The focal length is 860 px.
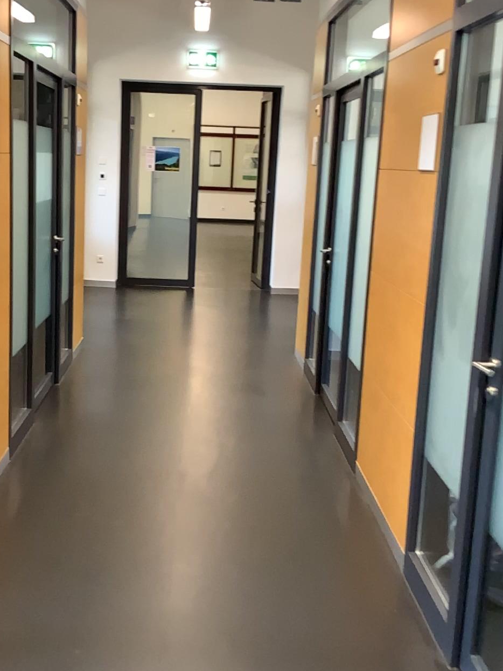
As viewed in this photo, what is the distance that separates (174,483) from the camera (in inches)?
165

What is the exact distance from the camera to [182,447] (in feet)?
15.3

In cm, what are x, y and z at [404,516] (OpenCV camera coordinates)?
(61, 72, 352)

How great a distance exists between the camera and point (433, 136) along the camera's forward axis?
3452 millimetres

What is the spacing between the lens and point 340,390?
505 cm

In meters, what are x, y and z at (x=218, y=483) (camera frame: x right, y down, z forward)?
(-0.16, 0.72, 4.21)

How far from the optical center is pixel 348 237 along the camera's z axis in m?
4.92

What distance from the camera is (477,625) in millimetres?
2795

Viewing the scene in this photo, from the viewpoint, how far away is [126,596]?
312 cm

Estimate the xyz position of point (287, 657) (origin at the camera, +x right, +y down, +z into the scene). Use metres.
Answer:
(0.11, 1.03, 2.81)

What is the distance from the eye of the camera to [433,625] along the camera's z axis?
3.04 meters

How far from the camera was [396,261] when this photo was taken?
369 cm
